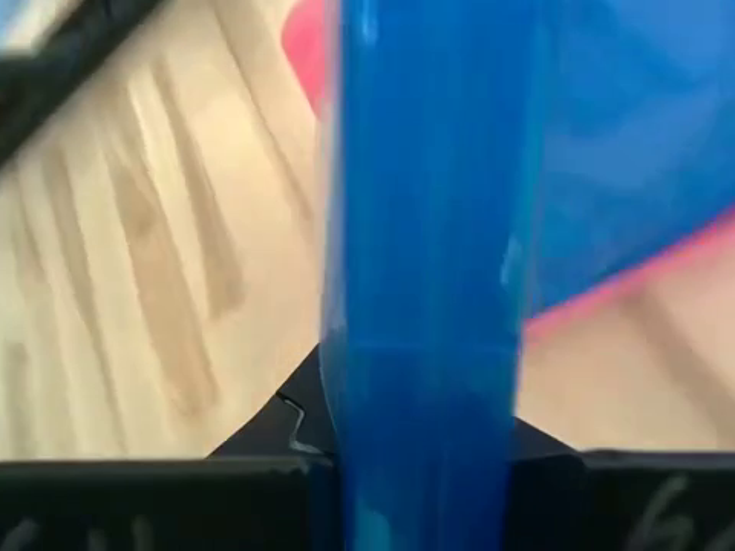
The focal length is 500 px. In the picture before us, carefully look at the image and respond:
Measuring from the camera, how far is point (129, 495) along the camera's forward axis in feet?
0.110

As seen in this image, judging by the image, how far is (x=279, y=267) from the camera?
0.295m

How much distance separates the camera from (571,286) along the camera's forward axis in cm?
22.1

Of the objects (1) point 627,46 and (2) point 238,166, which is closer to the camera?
(1) point 627,46

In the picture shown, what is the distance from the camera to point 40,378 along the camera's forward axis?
374mm

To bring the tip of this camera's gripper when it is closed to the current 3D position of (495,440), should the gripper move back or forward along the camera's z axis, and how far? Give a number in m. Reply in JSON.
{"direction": "back", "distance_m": 0.053}

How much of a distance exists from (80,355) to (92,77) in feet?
0.827

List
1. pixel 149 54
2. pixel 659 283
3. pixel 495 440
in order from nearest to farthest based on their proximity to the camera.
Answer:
pixel 495 440 → pixel 659 283 → pixel 149 54

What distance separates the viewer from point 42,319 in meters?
0.389

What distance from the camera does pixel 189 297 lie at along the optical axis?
12.69 inches

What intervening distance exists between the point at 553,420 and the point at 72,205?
39.6 centimetres

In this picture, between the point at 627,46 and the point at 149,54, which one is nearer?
the point at 627,46

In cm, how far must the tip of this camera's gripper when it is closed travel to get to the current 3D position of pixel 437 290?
5.8

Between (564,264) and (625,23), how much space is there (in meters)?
0.109

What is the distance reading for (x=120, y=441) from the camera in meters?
0.322

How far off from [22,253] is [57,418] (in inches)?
6.47

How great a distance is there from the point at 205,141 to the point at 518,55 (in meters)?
0.329

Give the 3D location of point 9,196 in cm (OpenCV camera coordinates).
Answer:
(-34.6, -7.6, 45.0)

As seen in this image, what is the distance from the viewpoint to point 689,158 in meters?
0.209

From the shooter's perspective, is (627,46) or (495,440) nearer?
(495,440)

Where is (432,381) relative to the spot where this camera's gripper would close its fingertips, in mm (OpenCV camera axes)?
(6, -7, -54)

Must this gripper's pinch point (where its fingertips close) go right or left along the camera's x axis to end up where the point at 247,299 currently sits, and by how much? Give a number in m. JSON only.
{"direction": "left", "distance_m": 0.075}

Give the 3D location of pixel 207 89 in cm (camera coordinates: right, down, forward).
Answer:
(-11.8, -13.7, 35.7)

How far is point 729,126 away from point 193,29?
353mm

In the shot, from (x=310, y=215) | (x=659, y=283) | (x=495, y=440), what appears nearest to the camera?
(x=495, y=440)

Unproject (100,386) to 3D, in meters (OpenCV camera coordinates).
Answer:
(-0.192, 0.080, 0.341)

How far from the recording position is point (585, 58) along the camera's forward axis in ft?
0.756
